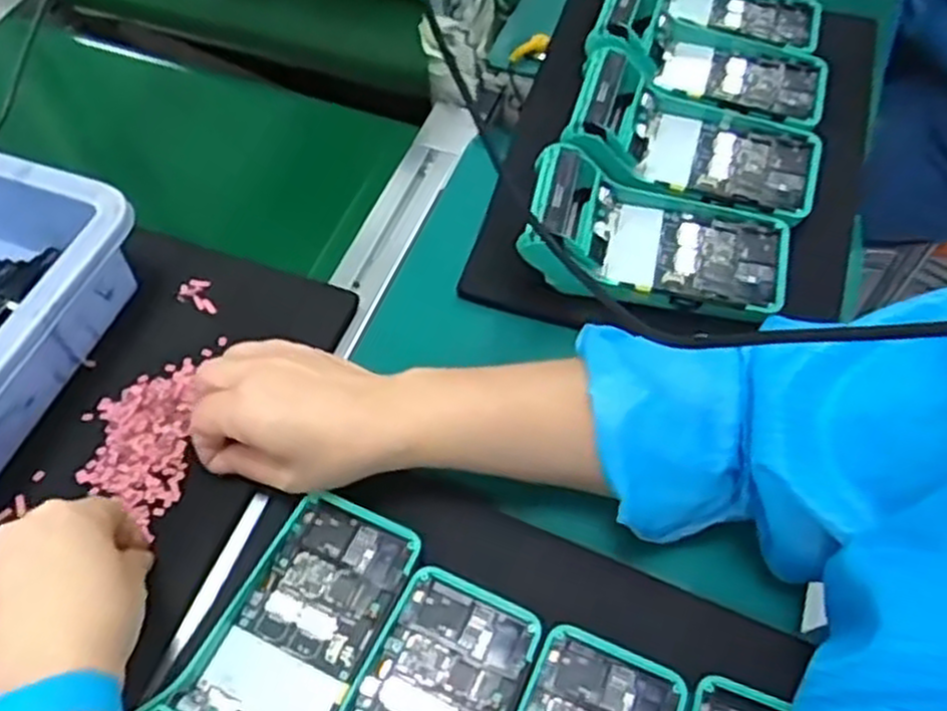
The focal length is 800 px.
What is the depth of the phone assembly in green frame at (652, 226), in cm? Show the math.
Edges: (531, 204), (785, 294)
Actual size ≈ 17.4 cm
Size in the image = √((785 − 531)² + (294 − 204)²) = 269 px
Depth = focal length × actual size / size in the image = 800 × 17.4 / 269 = 51.7 cm
